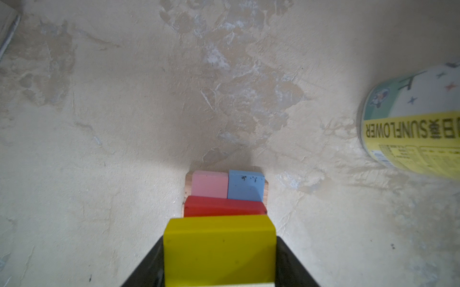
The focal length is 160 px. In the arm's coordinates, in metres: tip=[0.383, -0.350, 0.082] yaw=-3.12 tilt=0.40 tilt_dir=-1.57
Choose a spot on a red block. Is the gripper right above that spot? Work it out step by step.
Red block: at (200, 205)
Spot straight below the gripper: (219, 231)
Gap right in the picture ≈ -0.014 m
Gap up in the picture ≈ 0.004 m
Picture right, in the arm's axes = (cos(yaw), sin(yaw)) = (cos(-3.12), sin(-3.12)) = (-1.000, -0.022)
Picture up, in the arm's axes = (-sin(yaw), cos(yaw)) = (0.022, -1.000)
Move = gap right × picture right + gap up × picture up = -0.014 × (-1.000, -0.022) + 0.004 × (0.022, -1.000) = (0.014, -0.004) m
Goal = tip + move = (0.383, -0.350) + (0.014, -0.004) = (0.397, -0.354) m
Length of the move = √(0.014² + (-0.004)²) = 0.015 m
Lined up (within 0.02 m)? 0.015 < 0.02, so yes
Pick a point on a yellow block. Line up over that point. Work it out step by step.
Yellow block: at (219, 250)
Spot straight below the gripper: (219, 231)
Gap right in the picture ≈ 0.000 m
Gap up in the picture ≈ -0.004 m
Picture right, in the arm's axes = (cos(yaw), sin(yaw)) = (cos(-3.12), sin(-3.12)) = (-1.000, -0.022)
Picture up, in the arm's axes = (-sin(yaw), cos(yaw)) = (0.022, -1.000)
Move = gap right × picture right + gap up × picture up = 0.000 × (-1.000, -0.022) + (-0.004) × (0.022, -1.000) = (0.000, 0.004) m
Goal = tip + move = (0.383, -0.350) + (0.000, 0.004) = (0.383, -0.346) m
Length of the move = √(0.000² + 0.004²) = 0.004 m
Already lined up (within 0.02 m)? 0.004 < 0.02, so yes
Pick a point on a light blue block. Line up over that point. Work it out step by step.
Light blue block: at (246, 182)
Spot straight below the gripper: (219, 231)
Gap right in the picture ≈ 0.022 m
Gap up in the picture ≈ 0.016 m
Picture right, in the arm's axes = (cos(yaw), sin(yaw)) = (cos(-3.12), sin(-3.12)) = (-1.000, -0.022)
Picture up, in the arm's axes = (-sin(yaw), cos(yaw)) = (0.022, -1.000)
Move = gap right × picture right + gap up × picture up = 0.022 × (-1.000, -0.022) + 0.016 × (0.022, -1.000) = (-0.022, -0.016) m
Goal = tip + move = (0.383, -0.350) + (-0.022, -0.016) = (0.361, -0.366) m
Length of the move = √((-0.022)² + (-0.016)²) = 0.027 m
Already lined up (within 0.02 m)? 0.027 ≥ 0.02, so no
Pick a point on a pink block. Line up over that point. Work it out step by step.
Pink block: at (209, 182)
Spot straight below the gripper: (219, 231)
Gap right in the picture ≈ -0.008 m
Gap up in the picture ≈ 0.015 m
Picture right, in the arm's axes = (cos(yaw), sin(yaw)) = (cos(-3.12), sin(-3.12)) = (-1.000, -0.022)
Picture up, in the arm's axes = (-sin(yaw), cos(yaw)) = (0.022, -1.000)
Move = gap right × picture right + gap up × picture up = -0.008 × (-1.000, -0.022) + 0.015 × (0.022, -1.000) = (0.008, -0.015) m
Goal = tip + move = (0.383, -0.350) + (0.008, -0.015) = (0.391, -0.365) m
Length of the move = √(0.008² + (-0.015)²) = 0.017 m
Already lined up (within 0.02 m)? 0.017 < 0.02, so yes
